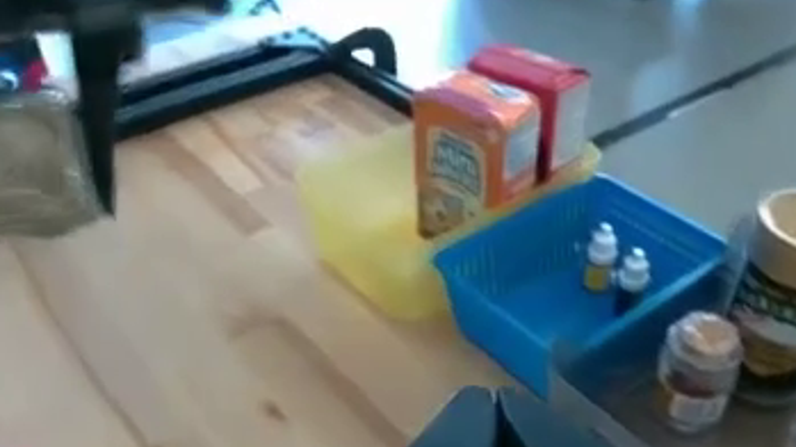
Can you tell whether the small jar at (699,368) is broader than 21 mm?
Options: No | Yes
Yes
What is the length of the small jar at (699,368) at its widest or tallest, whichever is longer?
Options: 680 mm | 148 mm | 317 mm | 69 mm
69 mm
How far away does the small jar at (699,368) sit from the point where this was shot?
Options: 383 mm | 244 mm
383 mm
